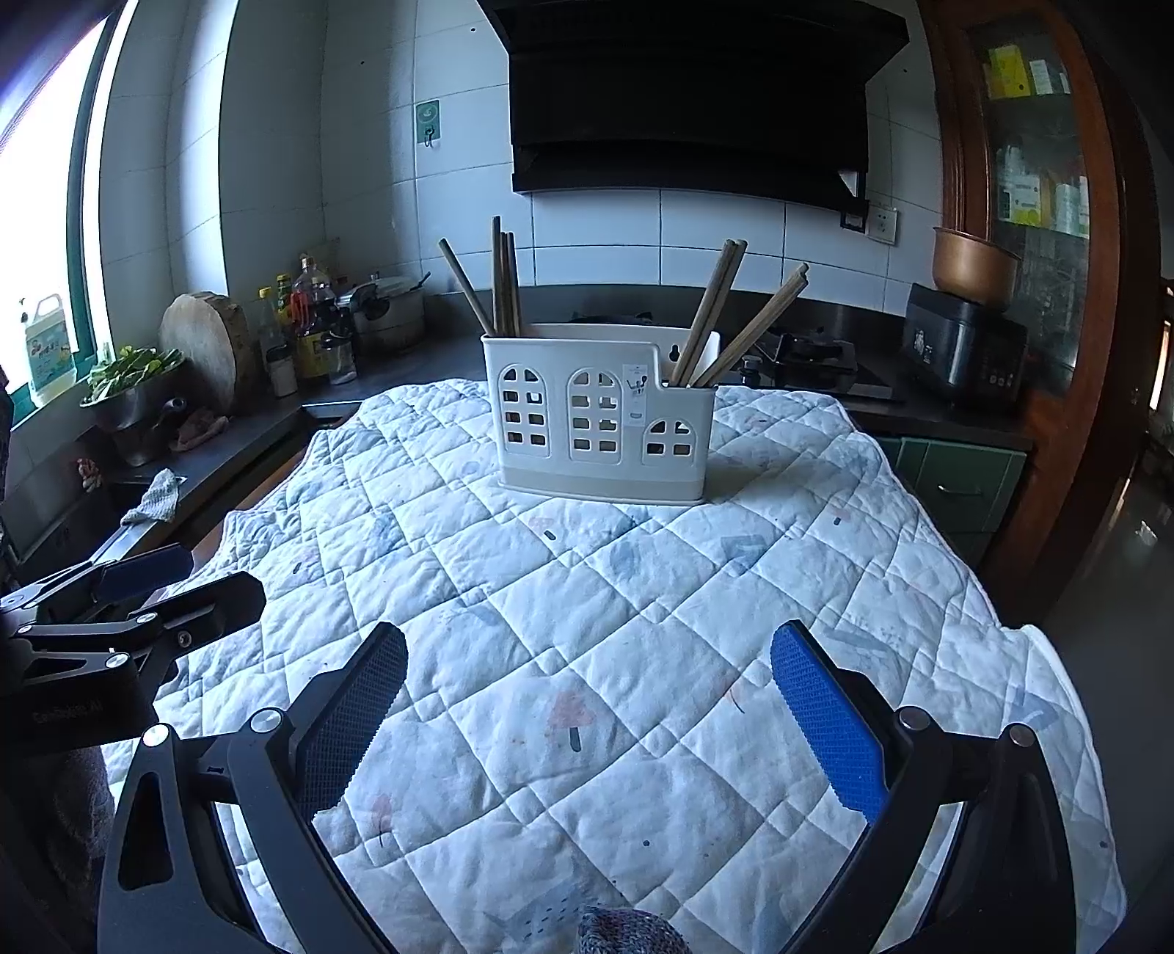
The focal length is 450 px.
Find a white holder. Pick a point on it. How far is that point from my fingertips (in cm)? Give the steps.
Where the fingertips would meet: at (588, 624), depth ≈ 12.9 cm
White holder: at (588, 422), depth ≈ 36.9 cm
Forward = object depth − fingertip depth = 36.9 − 12.9 = 24.0 cm
Right of the fingertips ≈ 0.2 cm
Down from the fingertips ≈ -10.0 cm
Total distance = √(forward² + right² + down²) = √(24.0² + 0.2² + (-10.0)²) = 26.0 cm
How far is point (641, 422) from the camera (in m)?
0.36
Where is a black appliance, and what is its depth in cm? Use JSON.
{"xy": [955, 329], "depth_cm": 63.5}
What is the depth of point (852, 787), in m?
0.06
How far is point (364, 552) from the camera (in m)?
0.34
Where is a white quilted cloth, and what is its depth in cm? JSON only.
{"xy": [588, 733], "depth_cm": 21.4}
